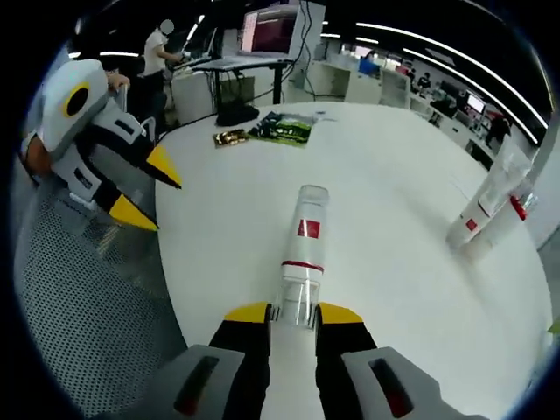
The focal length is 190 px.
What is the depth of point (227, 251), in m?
0.173
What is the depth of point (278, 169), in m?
0.258
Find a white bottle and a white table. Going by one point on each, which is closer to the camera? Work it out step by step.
White bottle: pixel (302, 243), depth ~ 12.7 cm
White table: pixel (385, 174), depth ~ 28.5 cm
Depths: 12.7 < 28.5
Answer: white bottle
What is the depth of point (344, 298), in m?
0.155
